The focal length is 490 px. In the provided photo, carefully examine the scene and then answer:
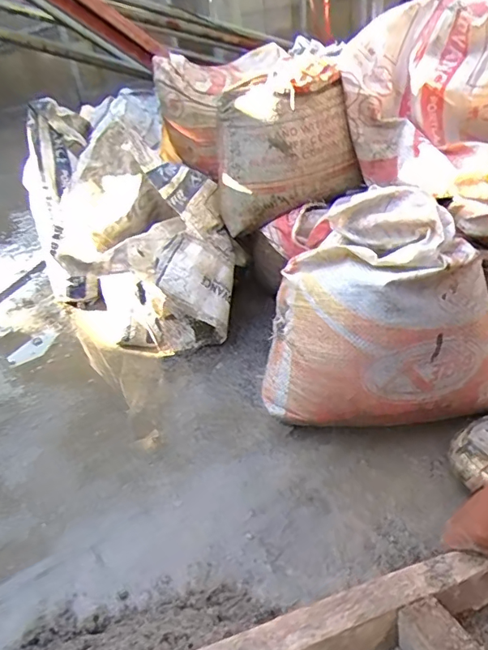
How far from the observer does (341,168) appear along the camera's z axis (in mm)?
823

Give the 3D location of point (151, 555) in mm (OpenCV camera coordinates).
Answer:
(-114, 286, 602)

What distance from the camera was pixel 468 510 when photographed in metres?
0.504

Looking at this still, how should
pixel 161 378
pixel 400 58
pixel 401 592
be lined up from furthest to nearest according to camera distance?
pixel 161 378 → pixel 400 58 → pixel 401 592

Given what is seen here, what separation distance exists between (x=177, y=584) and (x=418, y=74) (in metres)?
0.791

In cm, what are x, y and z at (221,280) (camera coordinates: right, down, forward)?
(-4.2, -8.4, 90.5)

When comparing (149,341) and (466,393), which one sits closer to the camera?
(466,393)

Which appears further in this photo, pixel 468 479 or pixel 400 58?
pixel 400 58

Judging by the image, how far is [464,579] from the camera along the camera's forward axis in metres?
0.483

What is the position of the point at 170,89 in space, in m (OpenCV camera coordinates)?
(-0.156, -0.499, 1.030)

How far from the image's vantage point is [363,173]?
0.810 meters

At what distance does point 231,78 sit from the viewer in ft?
3.702

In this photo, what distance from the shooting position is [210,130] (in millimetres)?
1077

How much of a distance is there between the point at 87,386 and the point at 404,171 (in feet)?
2.145

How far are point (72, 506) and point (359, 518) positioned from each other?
39.0 centimetres

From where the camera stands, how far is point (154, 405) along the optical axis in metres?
0.833

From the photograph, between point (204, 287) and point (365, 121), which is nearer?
point (365, 121)

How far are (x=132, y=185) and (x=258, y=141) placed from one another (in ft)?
0.918

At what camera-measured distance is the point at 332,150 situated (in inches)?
31.66

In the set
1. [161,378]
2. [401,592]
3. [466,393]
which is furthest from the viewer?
[161,378]

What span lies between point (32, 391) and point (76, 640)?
494 millimetres

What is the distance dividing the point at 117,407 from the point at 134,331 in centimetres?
17.1

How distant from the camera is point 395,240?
0.640m
